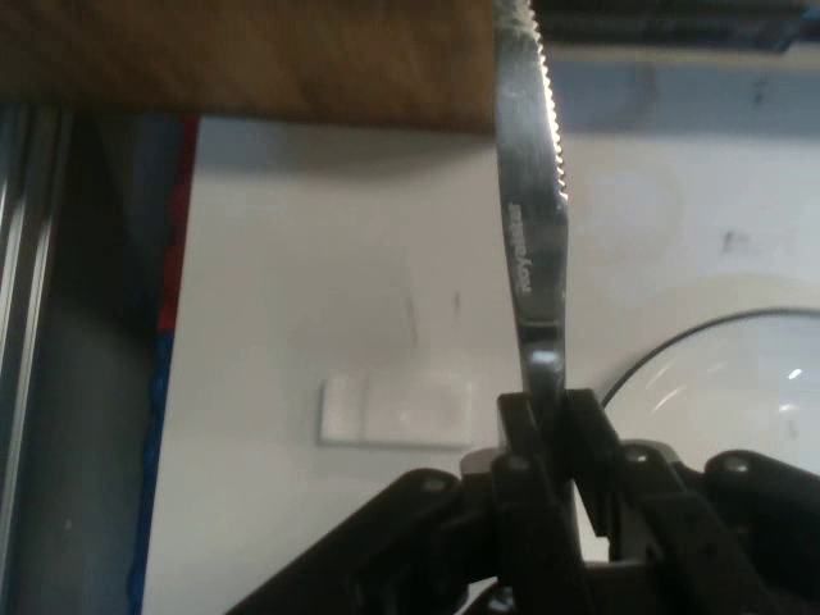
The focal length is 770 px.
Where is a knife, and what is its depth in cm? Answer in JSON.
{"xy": [528, 242], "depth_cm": 17.1}
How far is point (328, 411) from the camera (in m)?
0.365
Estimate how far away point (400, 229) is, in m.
0.387
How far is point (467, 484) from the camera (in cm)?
14.0
